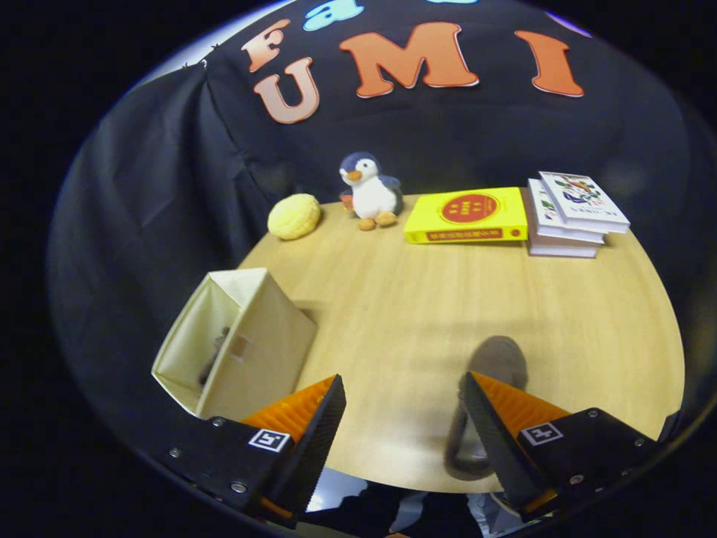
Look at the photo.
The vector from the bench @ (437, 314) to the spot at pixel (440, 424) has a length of twenty centimetres.
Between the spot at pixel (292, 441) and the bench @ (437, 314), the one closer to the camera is the spot at pixel (292, 441).
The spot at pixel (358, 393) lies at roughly thirty-two centimetres from the camera.
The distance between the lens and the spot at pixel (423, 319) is thirty-eight centimetres.
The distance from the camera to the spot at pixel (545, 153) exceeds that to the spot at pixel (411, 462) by twenty-three centimetres.
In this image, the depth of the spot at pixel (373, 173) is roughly fifty-seven centimetres.
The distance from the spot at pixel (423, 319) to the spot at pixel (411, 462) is twenty-six centimetres.
